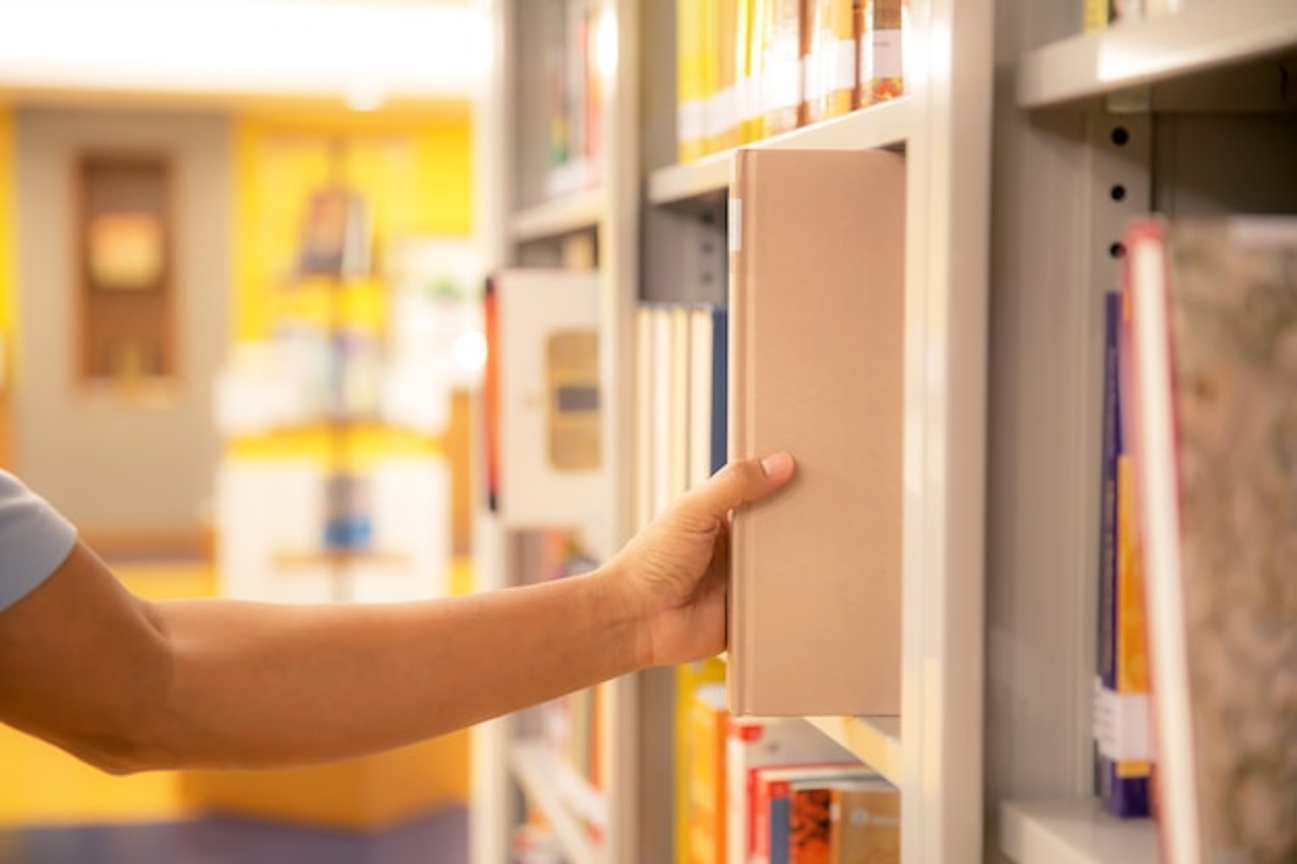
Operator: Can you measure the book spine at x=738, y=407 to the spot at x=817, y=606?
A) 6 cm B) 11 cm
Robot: B
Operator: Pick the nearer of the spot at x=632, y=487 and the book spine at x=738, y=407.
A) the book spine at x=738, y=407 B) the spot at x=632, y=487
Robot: A
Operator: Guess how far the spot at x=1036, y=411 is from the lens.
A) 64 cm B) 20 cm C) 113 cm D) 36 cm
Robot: C
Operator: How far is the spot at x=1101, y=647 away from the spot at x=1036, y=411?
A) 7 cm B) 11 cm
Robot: B
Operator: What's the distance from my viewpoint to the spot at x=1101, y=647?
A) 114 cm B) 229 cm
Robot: A
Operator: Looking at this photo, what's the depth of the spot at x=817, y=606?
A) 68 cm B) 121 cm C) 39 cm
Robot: B
